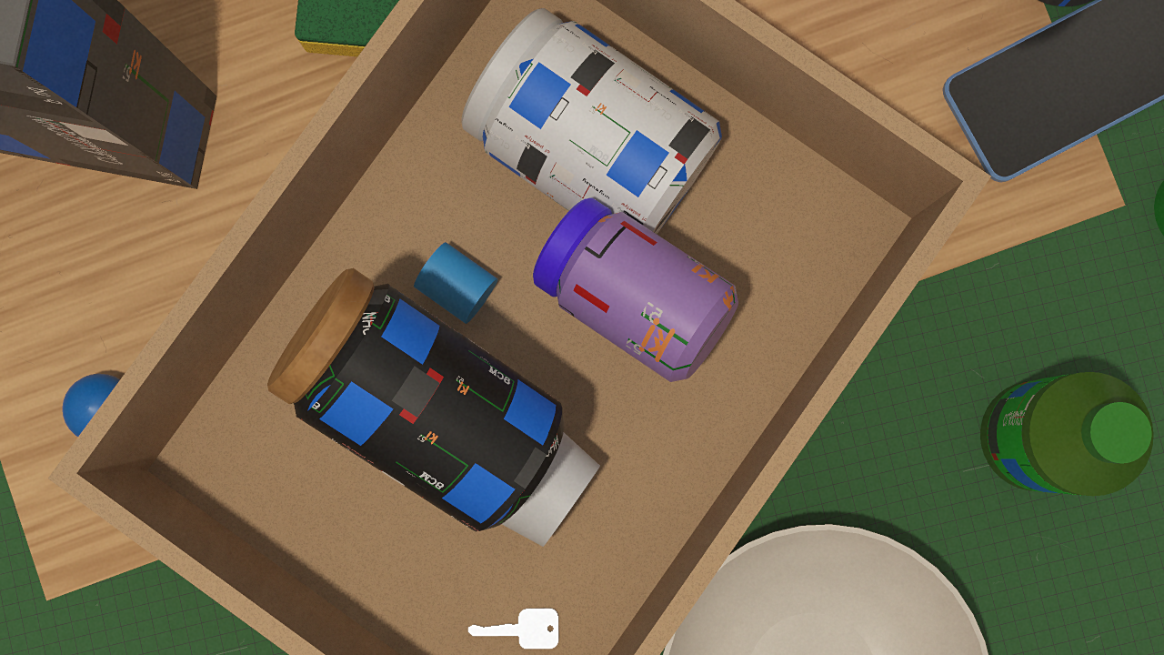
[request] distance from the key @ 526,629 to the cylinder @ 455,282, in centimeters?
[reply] approx 20.3 centimeters
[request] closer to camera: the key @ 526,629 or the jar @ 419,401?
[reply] the jar
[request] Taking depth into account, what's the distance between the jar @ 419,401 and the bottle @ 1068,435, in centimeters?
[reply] It's about 32.7 centimeters.
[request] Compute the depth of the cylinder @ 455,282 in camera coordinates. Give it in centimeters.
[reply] Looks like 81.6 centimeters.
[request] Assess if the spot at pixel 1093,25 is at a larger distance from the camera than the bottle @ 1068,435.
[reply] yes
